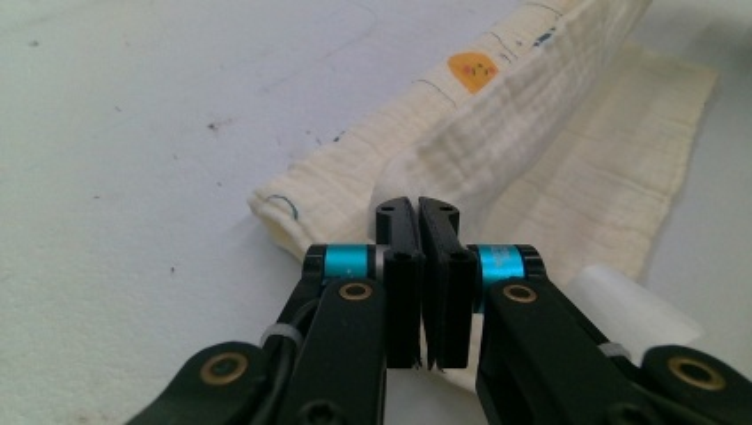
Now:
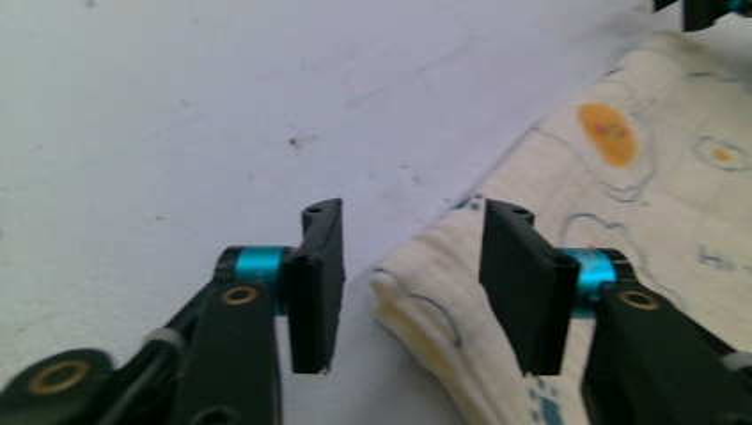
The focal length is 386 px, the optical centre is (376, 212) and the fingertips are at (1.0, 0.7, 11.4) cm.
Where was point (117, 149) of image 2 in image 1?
[60, 152]
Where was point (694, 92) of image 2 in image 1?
[562, 30]
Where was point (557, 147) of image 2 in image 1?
[427, 89]
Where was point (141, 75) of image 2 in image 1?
[79, 93]
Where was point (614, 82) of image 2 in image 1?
[487, 33]
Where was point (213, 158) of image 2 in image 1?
[142, 147]
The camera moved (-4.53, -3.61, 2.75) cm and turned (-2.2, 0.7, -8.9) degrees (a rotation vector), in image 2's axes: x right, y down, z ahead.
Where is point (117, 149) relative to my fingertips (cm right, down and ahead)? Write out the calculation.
Match in image 1: (60, 152)
Lens distortion: small
With the camera's turn undone = (60, 152) rotated by (2.2, -0.7, 8.9) degrees = (64, 86)
Disparity in y = 86 − 149 = -63 px
Pixels from centre = 86 − 212 = -126 px
Depth = (focal length × move down − pixels from centre × move ahead) ÷ disparity = (386 × (-3.61) − (-126) × 2.75) ÷ (-63) = (-1393.46 − (-346.5)) ÷ (-63) = -1046.96 ÷ (-63) = 16.6 cm
Right of the camera = (x − centre x) × depth ÷ focal length = (117 − 376) × 16.6 ÷ 386 = -11.1 cm
Down from the camera = (y − centre y) × depth ÷ focal length = (149 − 212) × 16.6 ÷ 386 = -2.7 cm
Offset = (right, down, depth) − fingertips = (-11.1, -2.7, 16.6) − (1.0, 0.7, 11.4) = (-12.1, -3.4, 5.2) cm
If I closed now, would that point be between the fingertips? no
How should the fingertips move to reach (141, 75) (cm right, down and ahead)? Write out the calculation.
Match in image 1: (79, 93)
Lens distortion: small
With the camera's turn undone = (79, 93) rotated by (2.2, -0.7, 8.9) degrees = (91, 29)
Disparity in x = 91 − 141 = -50 px
Pixels from centre = 91 − 376 = -285 px
Depth = (focal length × move right − pixels from centre × move ahead) ÷ disparity = (386 × (-4.53) − (-285) × 2.75) ÷ (-50) = (-1748.58 − (-783.75)) ÷ (-50) = -964.83 ÷ (-50) = 19.3 cm
Right of the camera ≈ -11.9 cm
Down from the camera ≈ -7.0 cm
Offset = (right, down, depth) − fingertips = (-11.9, -7.0, 19.3) − (1.0, 0.7, 11.4) = (-12.9, -7.7, 7.9) cm
If I closed now, would that point be between the fingertips? no
